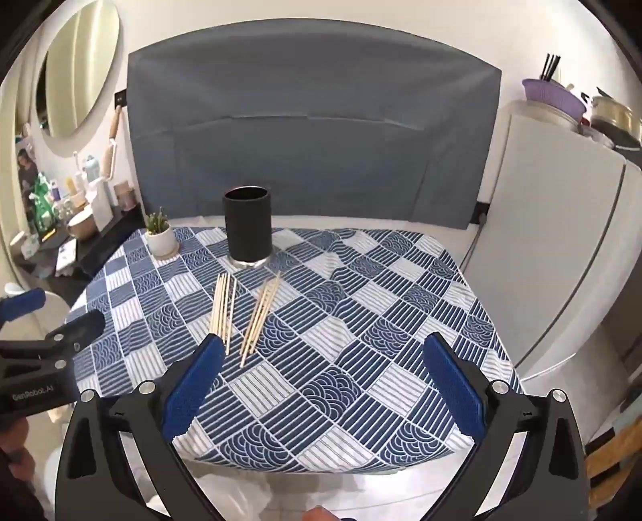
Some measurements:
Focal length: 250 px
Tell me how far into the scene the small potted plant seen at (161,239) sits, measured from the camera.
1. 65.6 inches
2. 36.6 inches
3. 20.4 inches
3
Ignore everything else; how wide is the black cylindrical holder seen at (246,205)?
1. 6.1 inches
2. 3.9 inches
2
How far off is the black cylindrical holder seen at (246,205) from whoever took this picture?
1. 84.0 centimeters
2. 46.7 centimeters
2
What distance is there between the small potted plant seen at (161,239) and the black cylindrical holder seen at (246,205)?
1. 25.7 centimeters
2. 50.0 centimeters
1
